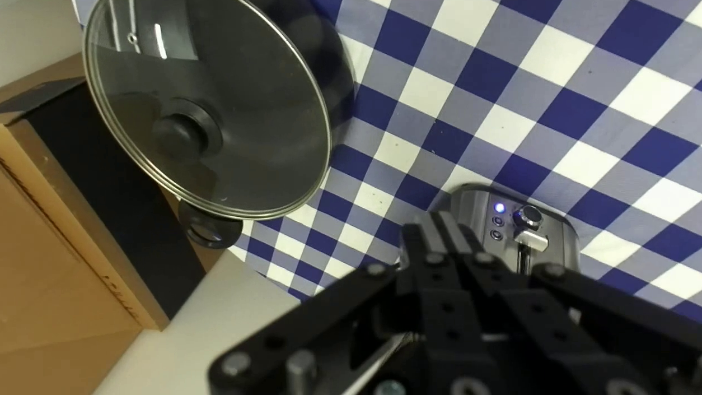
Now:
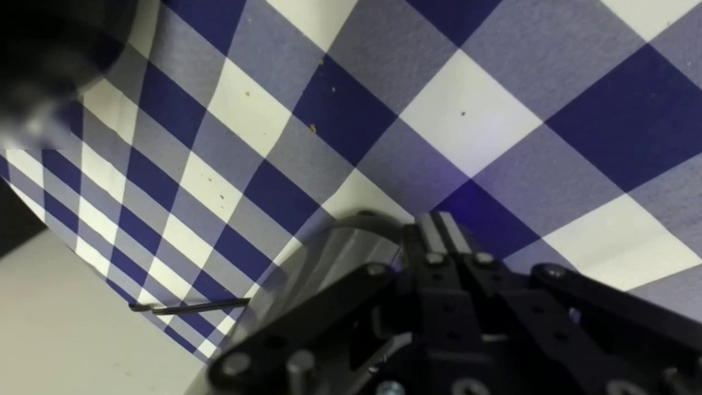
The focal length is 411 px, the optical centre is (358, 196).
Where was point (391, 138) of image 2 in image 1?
[473, 145]
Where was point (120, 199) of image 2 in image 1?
[310, 225]
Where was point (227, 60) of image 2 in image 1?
[385, 132]
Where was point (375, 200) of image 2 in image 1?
[469, 177]
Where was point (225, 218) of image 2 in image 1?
[383, 214]
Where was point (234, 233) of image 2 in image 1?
[388, 221]
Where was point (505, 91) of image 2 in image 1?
[519, 113]
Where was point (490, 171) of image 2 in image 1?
[521, 147]
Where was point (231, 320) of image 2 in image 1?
hidden
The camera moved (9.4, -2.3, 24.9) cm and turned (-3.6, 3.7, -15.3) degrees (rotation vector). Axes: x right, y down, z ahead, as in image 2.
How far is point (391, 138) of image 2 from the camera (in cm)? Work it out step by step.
Same point in image 1: (473, 145)
Lens distortion: small
Without the rotation = (473, 145) rotated by (3.6, -3.7, 15.3) degrees = (459, 148)
Shift in x = 459 - 391 = 68 px
Pixels from centre = 459 - 358 = 101 px
Depth = (focal length * move right - pixels from centre * move ahead) / shift = (411 * 9.4 - 101 * 24.9) / 68 = (3863.4 - 2514.9) / 68 = 1348.5 / 68 = 19.8 cm
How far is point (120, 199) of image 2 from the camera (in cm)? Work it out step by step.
Same point in image 1: (310, 225)
Lens distortion: small
Without the rotation = (310, 225) rotated by (3.6, -3.7, 15.3) degrees = (281, 182)
Shift in x = 281 - 120 = 161 px
Pixels from centre = 281 - 358 = -77 px
Depth = (focal length * move right - pixels from centre * move ahead) / shift = (411 * 9.4 - (-77) * 24.9) / 161 = (3863.4 - (-1917.3)) / 161 = 5780.7 / 161 = 35.9 cm
